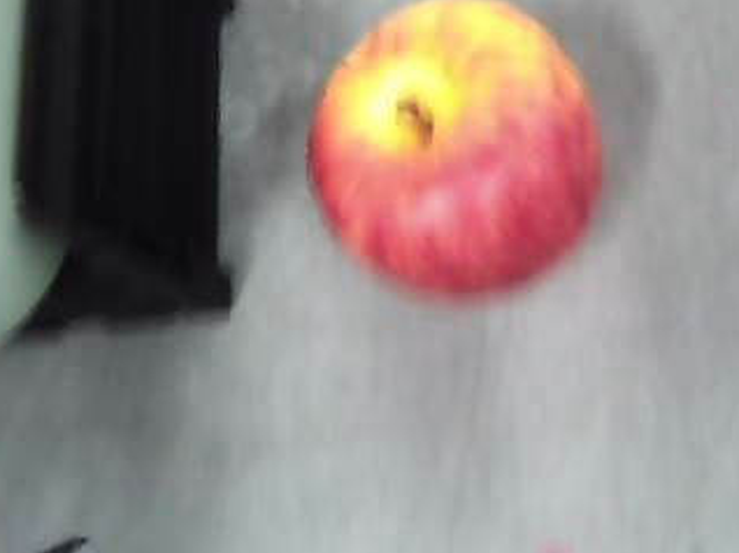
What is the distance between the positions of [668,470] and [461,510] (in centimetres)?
5.9

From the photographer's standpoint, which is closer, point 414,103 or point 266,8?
point 414,103

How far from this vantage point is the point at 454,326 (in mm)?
307

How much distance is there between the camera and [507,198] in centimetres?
25.1

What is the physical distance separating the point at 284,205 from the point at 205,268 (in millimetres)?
34

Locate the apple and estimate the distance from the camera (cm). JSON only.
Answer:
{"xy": [456, 142], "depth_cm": 25.3}

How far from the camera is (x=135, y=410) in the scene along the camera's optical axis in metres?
0.338

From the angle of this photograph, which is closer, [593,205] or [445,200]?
[445,200]

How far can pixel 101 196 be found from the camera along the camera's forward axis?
284mm

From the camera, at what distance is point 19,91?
285 millimetres

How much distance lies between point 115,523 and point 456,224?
15.3cm

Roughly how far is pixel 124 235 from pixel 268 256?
5.8 centimetres

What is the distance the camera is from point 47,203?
271 mm

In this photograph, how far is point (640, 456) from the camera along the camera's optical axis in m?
0.275

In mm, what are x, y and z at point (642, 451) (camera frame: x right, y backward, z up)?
(74, -275, -47)

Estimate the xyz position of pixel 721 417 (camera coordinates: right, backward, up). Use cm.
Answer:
(9.4, -27.0, -3.7)

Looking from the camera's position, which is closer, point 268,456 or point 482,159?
point 482,159

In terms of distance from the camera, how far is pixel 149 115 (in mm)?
317
